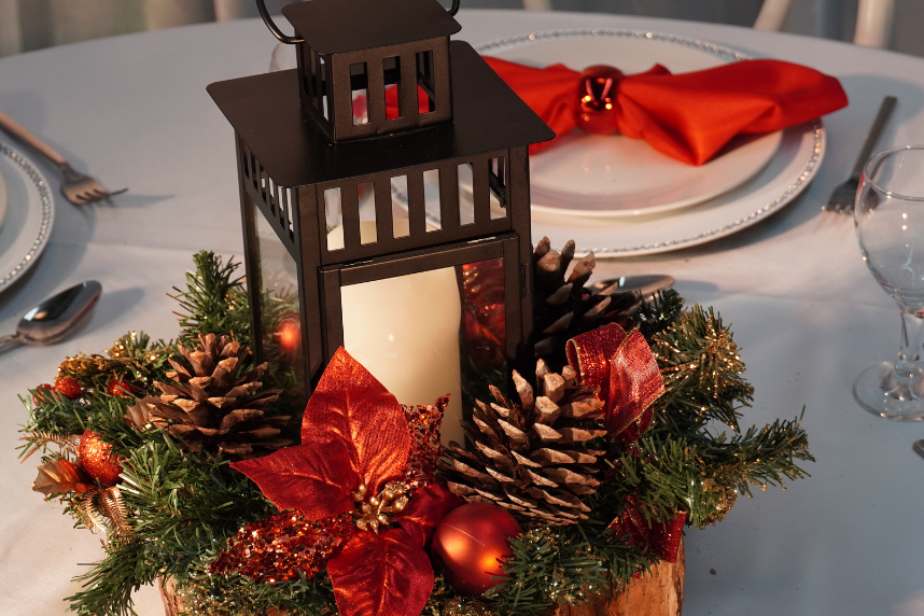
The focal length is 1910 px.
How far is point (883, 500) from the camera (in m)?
1.155
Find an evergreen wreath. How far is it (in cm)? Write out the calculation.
Pixel: (224, 500)
Edges: (37, 489), (809, 456)
Apparent size = √((809 - 37)² + (489 - 456)²) = 773 px
True size ≈ 42.2 cm
Depth = focal length · true size / apparent size = 1910 · 42.2 / 773 = 104.3 cm
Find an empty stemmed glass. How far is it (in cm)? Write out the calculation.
Pixel: (913, 265)
Edges: (906, 417), (922, 147)
Apparent size = √((922 - 906)² + (417 - 147)²) = 270 px
True size ≈ 16.8 cm
Depth = focal length · true size / apparent size = 1910 · 16.8 / 270 = 118.8 cm
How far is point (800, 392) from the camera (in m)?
1.237
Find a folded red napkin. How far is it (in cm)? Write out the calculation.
Pixel: (675, 101)
Edges: (485, 59), (847, 103)
Apparent size = √((847 - 485)² + (103 - 59)²) = 365 px
True size ≈ 26.8 cm
Depth = focal length · true size / apparent size = 1910 · 26.8 / 365 = 140.2 cm
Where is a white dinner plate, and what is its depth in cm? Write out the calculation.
Pixel: (699, 214)
Edges: (478, 49), (795, 197)
Apparent size = √((795 - 478)² + (197 - 49)²) = 350 px
True size ≈ 24.9 cm
Depth = focal length · true size / apparent size = 1910 · 24.9 / 350 = 135.9 cm
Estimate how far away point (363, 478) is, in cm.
102.8
